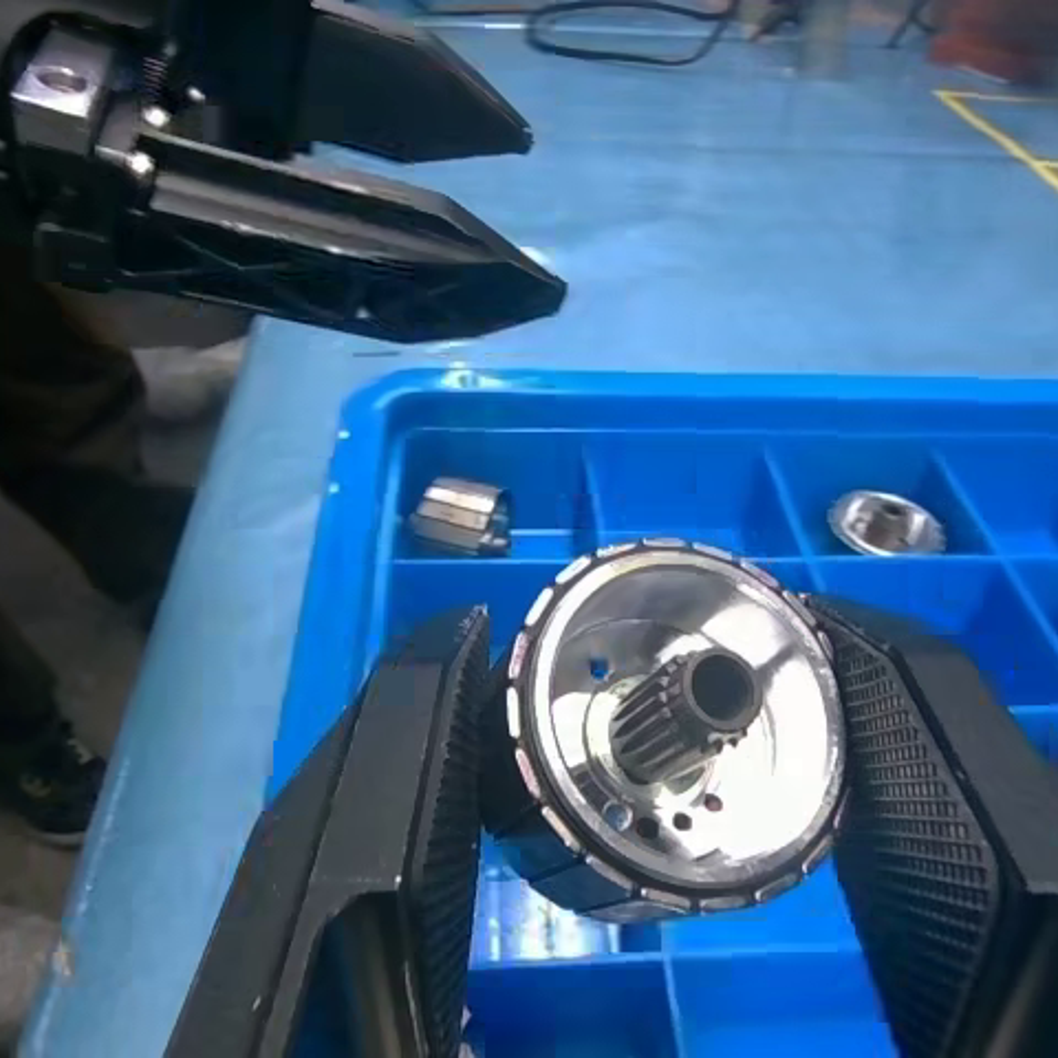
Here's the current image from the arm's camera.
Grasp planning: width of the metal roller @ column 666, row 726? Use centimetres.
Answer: It measures about 4 centimetres.
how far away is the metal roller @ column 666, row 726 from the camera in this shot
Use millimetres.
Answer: Approximately 83 millimetres.
